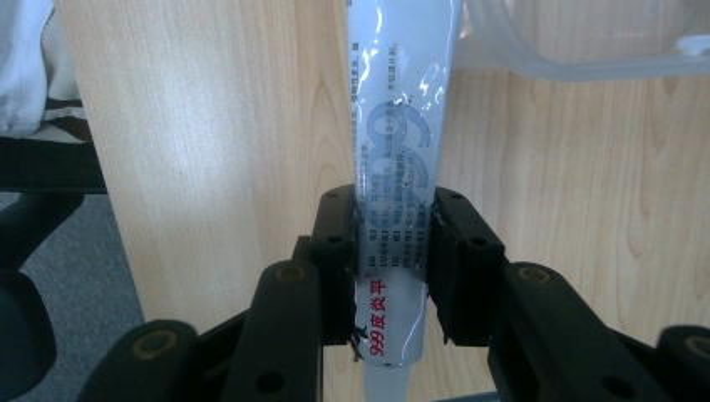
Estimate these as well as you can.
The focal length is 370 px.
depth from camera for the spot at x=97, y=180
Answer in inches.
The spot at x=97, y=180 sits about 13.5 inches away.
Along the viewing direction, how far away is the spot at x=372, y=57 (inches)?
The spot at x=372, y=57 sits about 3.1 inches away.
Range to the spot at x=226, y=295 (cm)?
That's 23.7 centimeters.
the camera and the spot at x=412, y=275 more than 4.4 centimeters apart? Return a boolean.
true
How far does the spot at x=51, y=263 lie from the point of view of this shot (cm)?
Roughly 83.4 centimeters from the viewpoint.
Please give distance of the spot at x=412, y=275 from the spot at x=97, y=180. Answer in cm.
That's roughly 36.0 centimeters.
